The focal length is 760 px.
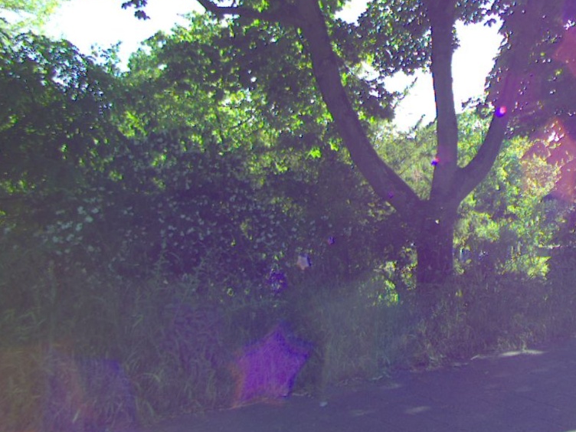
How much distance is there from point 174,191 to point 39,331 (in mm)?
3547

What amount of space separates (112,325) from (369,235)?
3.42 metres

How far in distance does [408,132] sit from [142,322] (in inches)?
482

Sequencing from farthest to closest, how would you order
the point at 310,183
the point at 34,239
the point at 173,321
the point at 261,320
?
the point at 310,183, the point at 34,239, the point at 261,320, the point at 173,321

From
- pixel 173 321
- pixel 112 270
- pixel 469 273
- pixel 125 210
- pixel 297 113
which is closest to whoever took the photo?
pixel 173 321

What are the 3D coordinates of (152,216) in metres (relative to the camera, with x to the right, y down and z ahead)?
(-1.45, 0.00, 8.36)

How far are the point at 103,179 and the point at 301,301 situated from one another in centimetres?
263

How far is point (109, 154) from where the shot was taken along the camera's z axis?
25.3 ft

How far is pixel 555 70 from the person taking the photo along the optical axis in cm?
1191

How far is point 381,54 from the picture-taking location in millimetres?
13879

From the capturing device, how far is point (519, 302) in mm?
7613

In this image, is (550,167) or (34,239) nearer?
(34,239)

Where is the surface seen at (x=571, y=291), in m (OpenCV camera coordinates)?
(3.19, 0.81, 8.30)

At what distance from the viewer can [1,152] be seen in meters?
7.88

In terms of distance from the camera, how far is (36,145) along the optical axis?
743 centimetres

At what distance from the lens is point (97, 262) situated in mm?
7719

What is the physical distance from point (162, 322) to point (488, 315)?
2.96m

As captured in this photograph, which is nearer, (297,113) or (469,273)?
(469,273)

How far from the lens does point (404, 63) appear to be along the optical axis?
46.0 feet

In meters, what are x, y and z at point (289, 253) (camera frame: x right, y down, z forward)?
(0.03, 0.41, 8.77)

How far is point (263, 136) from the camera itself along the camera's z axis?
1919cm

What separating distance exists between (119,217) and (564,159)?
328 inches

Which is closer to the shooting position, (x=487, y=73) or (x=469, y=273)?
(x=469, y=273)
